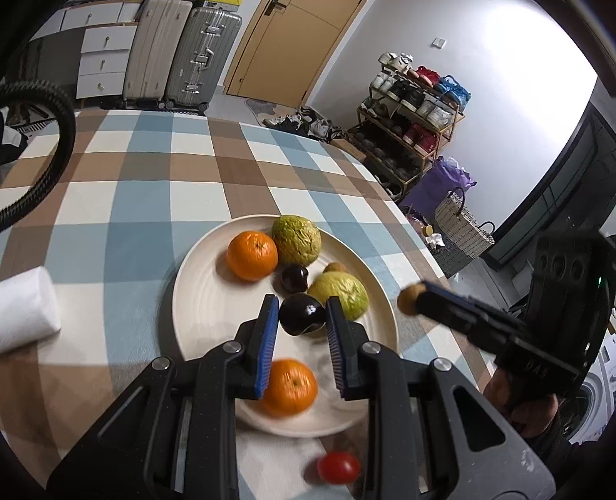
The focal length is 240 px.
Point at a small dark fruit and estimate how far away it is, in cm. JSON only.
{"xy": [295, 279], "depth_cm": 23.5}
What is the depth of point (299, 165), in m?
0.460
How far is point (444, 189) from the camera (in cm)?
134.2
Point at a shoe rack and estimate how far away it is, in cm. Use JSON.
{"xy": [409, 127], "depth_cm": 159.5}
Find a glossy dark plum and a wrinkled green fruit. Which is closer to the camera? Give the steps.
Glossy dark plum: pixel (301, 319), depth ≈ 13.3 cm
Wrinkled green fruit: pixel (296, 240), depth ≈ 23.6 cm
Depths: 13.3 < 23.6
Answer: glossy dark plum
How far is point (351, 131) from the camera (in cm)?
195.9
